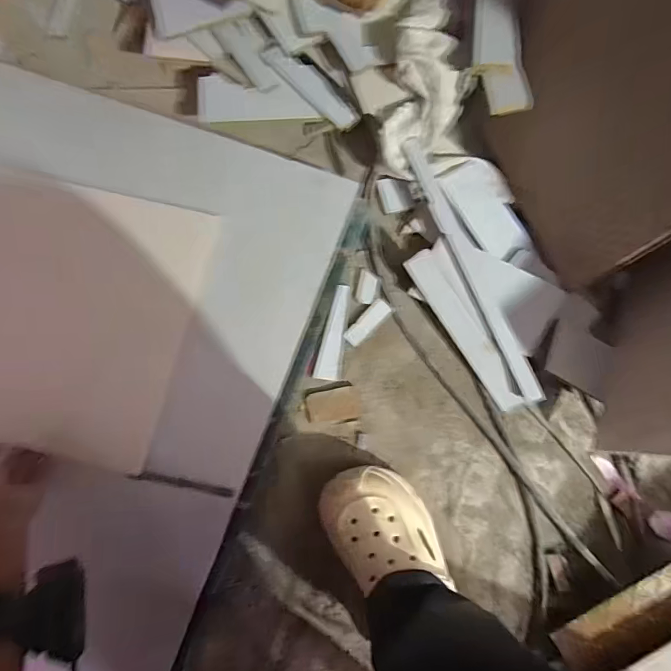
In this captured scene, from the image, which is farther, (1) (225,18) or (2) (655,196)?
(1) (225,18)

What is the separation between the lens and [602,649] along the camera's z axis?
1.702 feet

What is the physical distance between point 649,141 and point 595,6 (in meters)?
0.19

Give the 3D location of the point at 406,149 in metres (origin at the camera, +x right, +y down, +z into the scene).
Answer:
(0.101, -0.264, 0.605)

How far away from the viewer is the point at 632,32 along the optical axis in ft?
1.68

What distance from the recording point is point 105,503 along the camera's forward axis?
488 millimetres

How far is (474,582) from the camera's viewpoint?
55.1 cm

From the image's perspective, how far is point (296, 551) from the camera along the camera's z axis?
59.8 centimetres

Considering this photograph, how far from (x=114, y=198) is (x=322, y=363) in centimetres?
35.1

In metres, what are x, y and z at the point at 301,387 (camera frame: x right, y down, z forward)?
(-0.048, 0.072, 0.590)

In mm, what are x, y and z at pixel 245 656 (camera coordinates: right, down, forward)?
(-112, 399, 530)

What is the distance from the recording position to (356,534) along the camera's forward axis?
19.60 inches

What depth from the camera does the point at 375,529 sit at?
1.637 ft

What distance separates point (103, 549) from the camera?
18.73 inches

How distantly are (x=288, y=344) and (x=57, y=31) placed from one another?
2.188 feet

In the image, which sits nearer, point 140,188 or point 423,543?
point 423,543

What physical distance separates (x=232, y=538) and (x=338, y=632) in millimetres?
183

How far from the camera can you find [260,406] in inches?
24.46

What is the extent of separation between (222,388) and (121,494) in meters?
0.17

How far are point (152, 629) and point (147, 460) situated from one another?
0.19 meters
